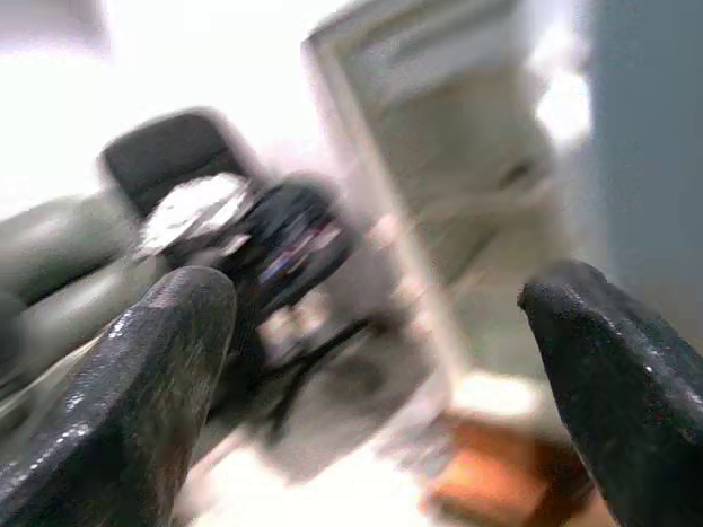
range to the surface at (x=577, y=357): 3 inches.
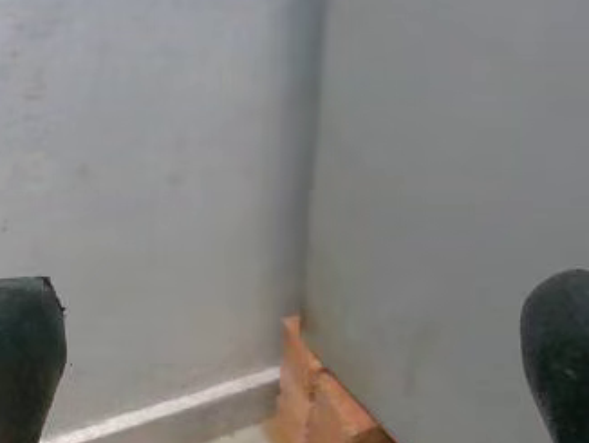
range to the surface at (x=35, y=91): 25 inches.
